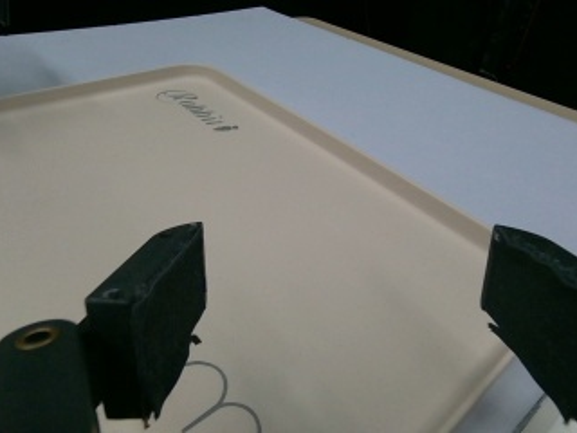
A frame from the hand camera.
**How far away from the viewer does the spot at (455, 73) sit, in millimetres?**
443 mm

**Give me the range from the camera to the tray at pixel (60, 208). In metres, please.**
0.241 m

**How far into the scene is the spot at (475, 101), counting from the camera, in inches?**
15.0 in

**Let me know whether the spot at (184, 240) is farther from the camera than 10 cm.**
no

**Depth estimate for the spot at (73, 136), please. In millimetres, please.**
309 mm

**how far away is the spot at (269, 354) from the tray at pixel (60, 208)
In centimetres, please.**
16.2 cm

